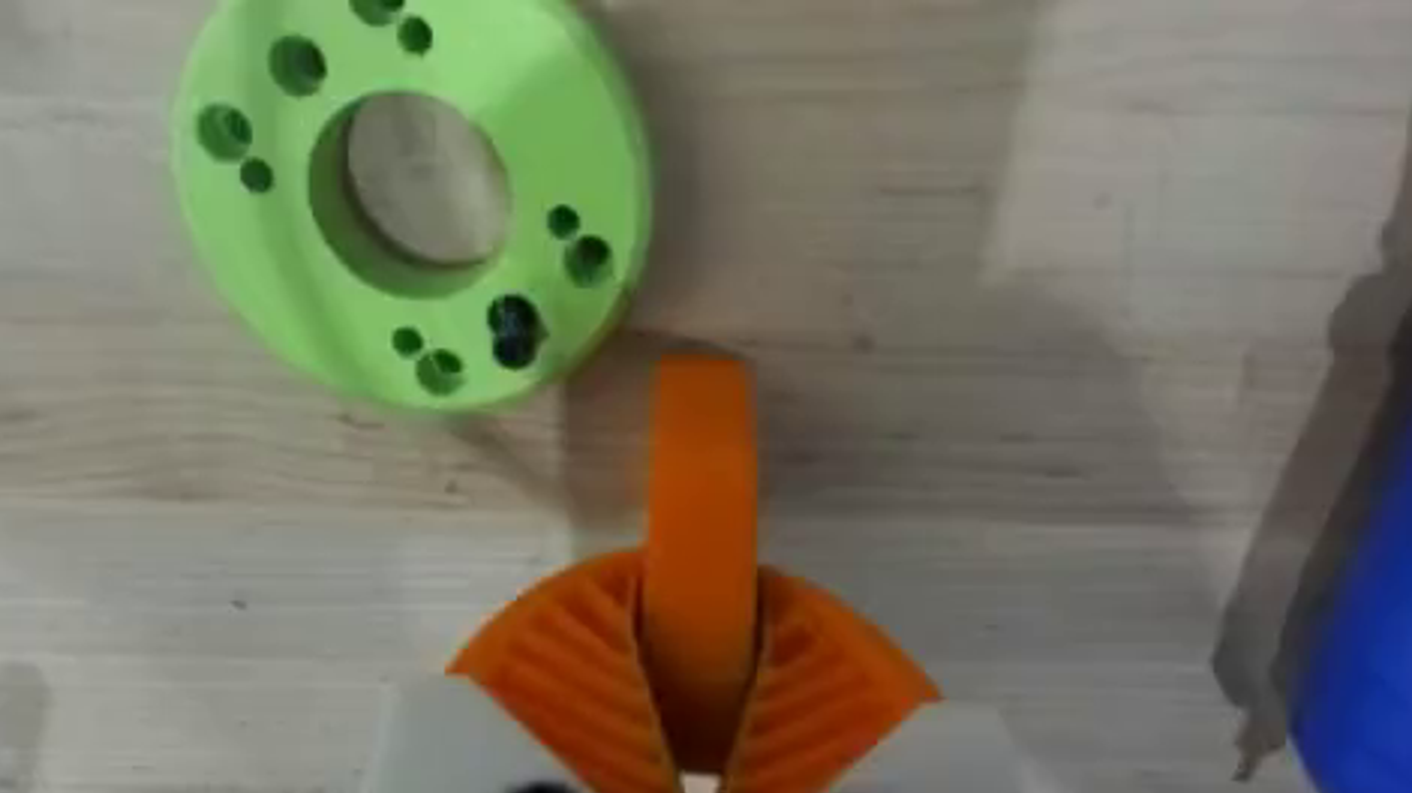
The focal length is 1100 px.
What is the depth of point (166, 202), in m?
0.225
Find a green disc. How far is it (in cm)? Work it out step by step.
Location: (425, 334)
Opposite edges: (184, 205), (650, 205)
Size in pixels = 650 - 184 = 466 px
True size ≈ 8.7 cm
Distance from the camera = focal length * true size / size in pixels = 1100 * 8.7 / 466 = 20.5 cm
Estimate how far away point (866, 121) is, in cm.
21.3
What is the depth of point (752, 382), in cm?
23.9
